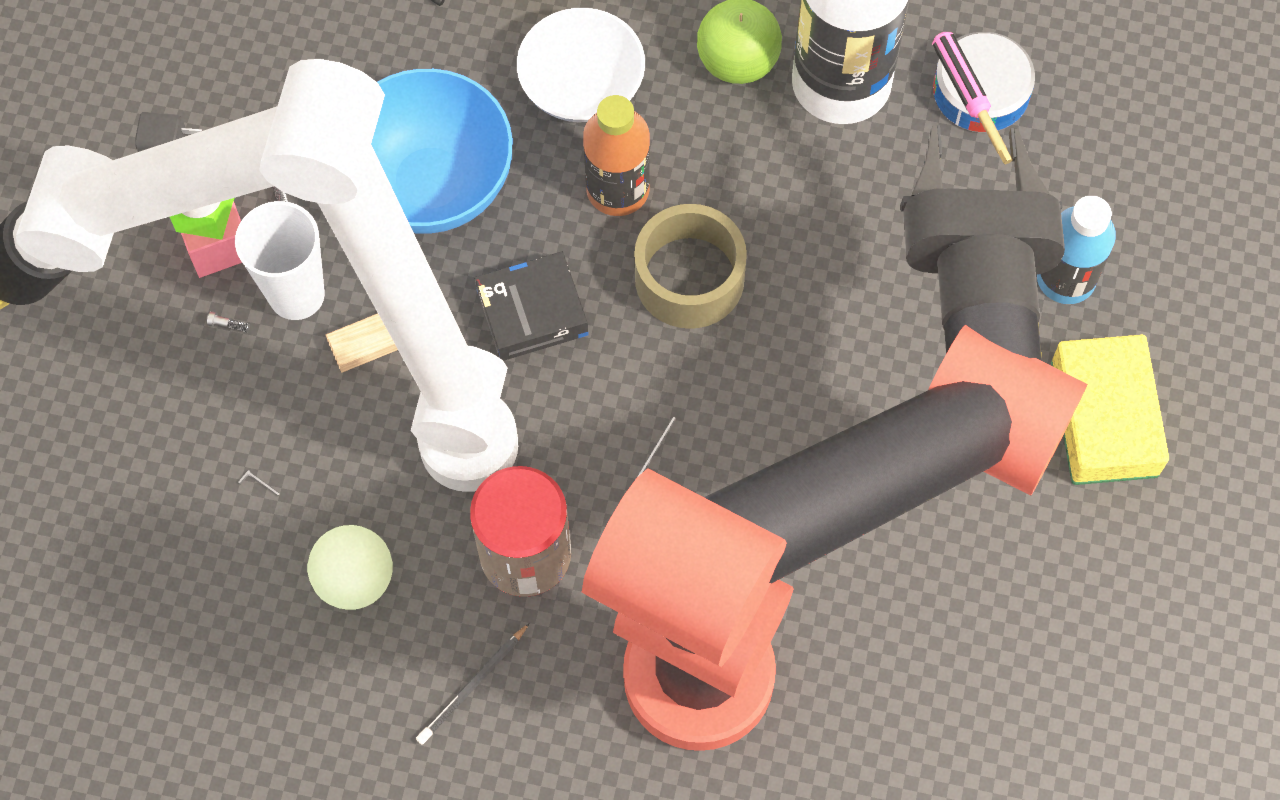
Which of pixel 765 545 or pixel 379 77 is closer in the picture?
pixel 765 545

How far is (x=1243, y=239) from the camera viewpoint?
1931 mm

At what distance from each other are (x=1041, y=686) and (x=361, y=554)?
1.788 ft

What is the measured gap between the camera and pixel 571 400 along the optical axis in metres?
1.879

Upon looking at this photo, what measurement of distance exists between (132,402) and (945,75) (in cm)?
74.5

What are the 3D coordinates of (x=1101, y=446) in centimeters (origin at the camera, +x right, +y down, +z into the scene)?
(37.1, 3.7, 181.8)

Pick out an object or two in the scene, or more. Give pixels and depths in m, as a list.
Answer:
- bolt (226, 322): 1.897 m

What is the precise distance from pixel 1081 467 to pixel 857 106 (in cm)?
37.4

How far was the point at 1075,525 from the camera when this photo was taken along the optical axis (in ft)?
6.024

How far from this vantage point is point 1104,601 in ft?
5.945

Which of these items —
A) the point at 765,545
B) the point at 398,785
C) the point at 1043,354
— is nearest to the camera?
the point at 765,545

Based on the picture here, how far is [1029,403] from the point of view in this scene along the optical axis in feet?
5.249

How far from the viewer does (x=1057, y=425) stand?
1594 mm

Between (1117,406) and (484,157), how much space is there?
1.887 ft

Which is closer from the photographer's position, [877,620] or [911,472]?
[911,472]

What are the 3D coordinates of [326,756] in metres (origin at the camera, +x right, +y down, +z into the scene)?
(-0.245, 0.279, 1.769)

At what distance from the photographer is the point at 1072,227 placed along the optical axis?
1.819 meters

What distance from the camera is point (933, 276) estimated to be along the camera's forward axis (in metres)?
1.920
